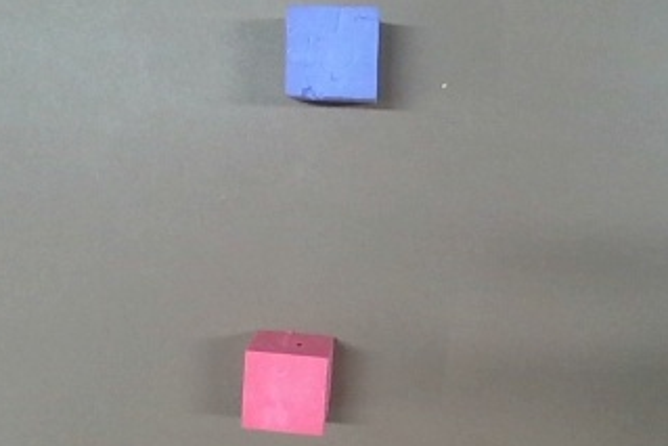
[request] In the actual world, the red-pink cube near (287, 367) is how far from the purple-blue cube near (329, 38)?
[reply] 227 millimeters
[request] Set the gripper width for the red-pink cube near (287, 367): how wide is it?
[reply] 62 millimeters
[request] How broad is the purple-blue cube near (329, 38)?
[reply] 61 millimeters
